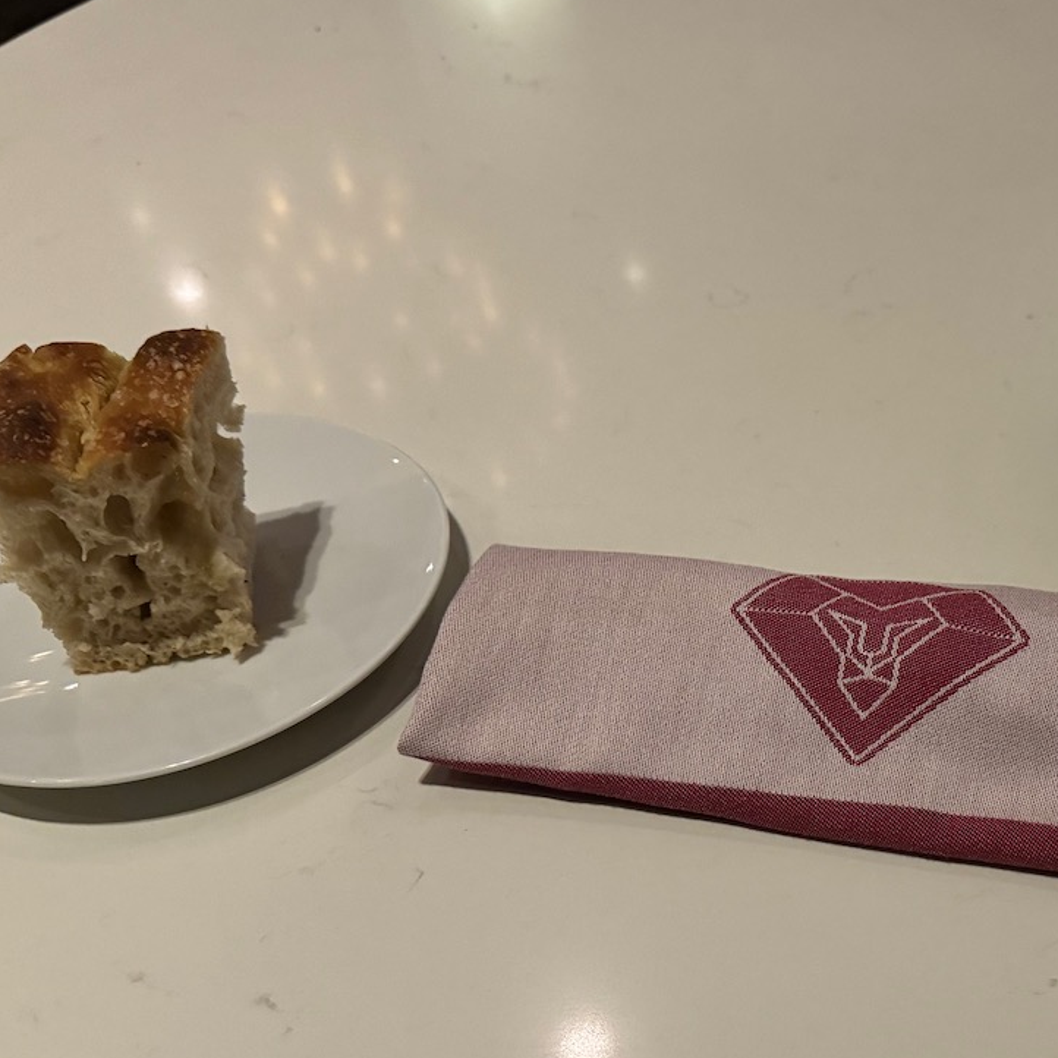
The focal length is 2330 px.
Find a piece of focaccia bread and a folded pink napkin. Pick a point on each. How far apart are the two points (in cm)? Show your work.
Piece of focaccia bread: at (119, 497), depth: about 53.8 cm
Folded pink napkin: at (928, 714), depth: about 52.7 cm
Difference in the image plane: about 19.3 cm
Depth difference = 53.8 - 52.7 = 1.1 cm
Distance = sqrt(difference in the image plane^2 + depth difference^2) = sqrt(19.3^2 + 1.1^2) = 19.3 cm
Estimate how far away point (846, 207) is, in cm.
73.0
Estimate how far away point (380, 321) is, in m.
0.684
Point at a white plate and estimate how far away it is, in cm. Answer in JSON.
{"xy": [180, 709], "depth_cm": 54.5}
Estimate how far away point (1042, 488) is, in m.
0.619
